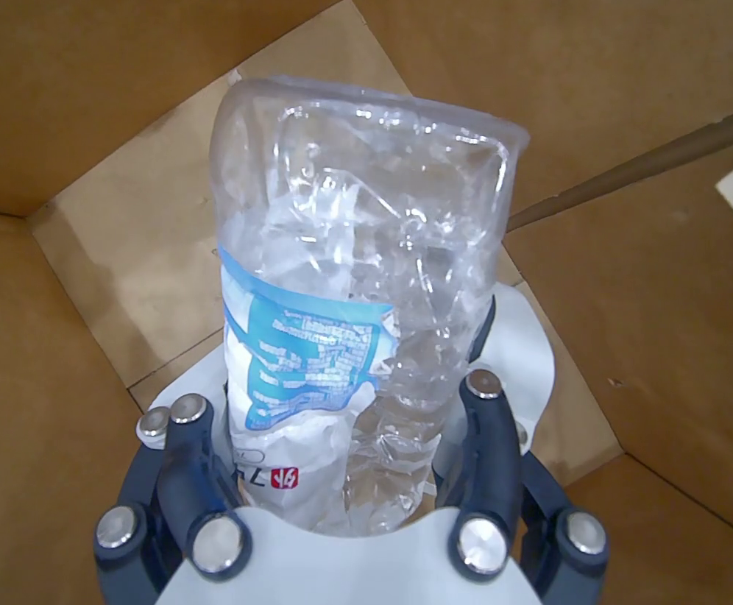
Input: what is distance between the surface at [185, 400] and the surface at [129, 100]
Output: 155 millimetres.
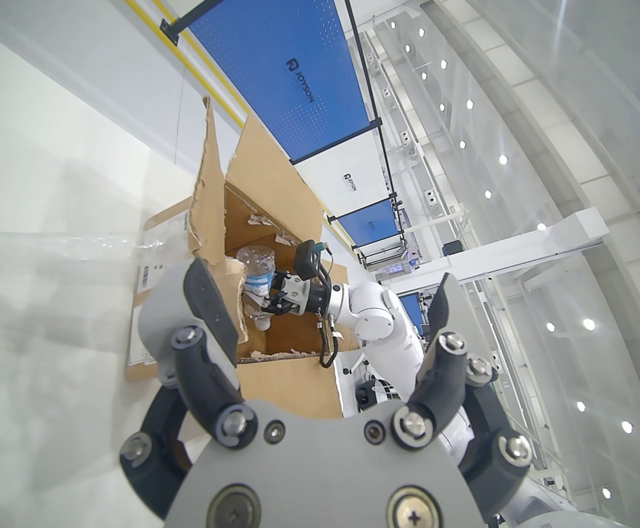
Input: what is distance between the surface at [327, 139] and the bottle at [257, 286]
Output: 2485 millimetres.
